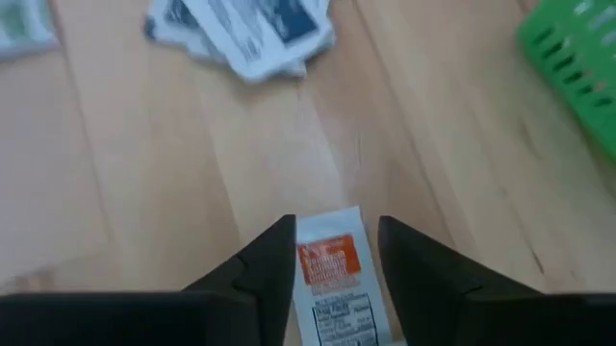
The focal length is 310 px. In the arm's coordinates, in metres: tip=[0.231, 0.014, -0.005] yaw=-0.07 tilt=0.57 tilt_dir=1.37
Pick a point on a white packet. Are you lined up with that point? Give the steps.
White packet: pixel (337, 291)
Spot straight below the gripper: (333, 226)
Gap right in the picture ≈ 0.001 m
Gap up in the picture ≈ -0.024 m
Picture right, in the arm's axes = (cos(yaw), sin(yaw)) = (cos(-0.07), sin(-0.07)) = (0.998, -0.070)
Picture up, in the arm's axes = (-sin(yaw), cos(yaw)) = (0.070, 0.998)
Move = gap right × picture right + gap up × picture up = 0.001 × (0.998, -0.070) + (-0.024) × (0.070, 0.998) = (-0.001, -0.024) m
Goal = tip + move = (0.231, 0.014) + (-0.001, -0.024) = (0.230, -0.010) m
Length of the move = √((-0.001)² + (-0.024)²) = 0.024 m
Lined up (within 0.02 m)? 0.024 ≥ 0.02, so no
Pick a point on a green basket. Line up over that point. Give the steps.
Green basket: pixel (568, 30)
Spot straight below the gripper: (333, 226)
Gap right in the picture ≈ 0.087 m
Gap up in the picture ≈ 0.074 m
Picture right, in the arm's axes = (cos(yaw), sin(yaw)) = (cos(-0.07), sin(-0.07)) = (0.998, -0.070)
Picture up, in the arm's axes = (-sin(yaw), cos(yaw)) = (0.070, 0.998)
Move = gap right × picture right + gap up × picture up = 0.087 × (0.998, -0.070) + 0.074 × (0.070, 0.998) = (0.092, 0.068) m
Goal = tip + move = (0.231, 0.014) + (0.092, 0.068) = (0.323, 0.082) m
Length of the move = √(0.092² + 0.068²) = 0.114 m
Lined up to begin with (within 0.02 m)? 0.114 ≥ 0.02, so no
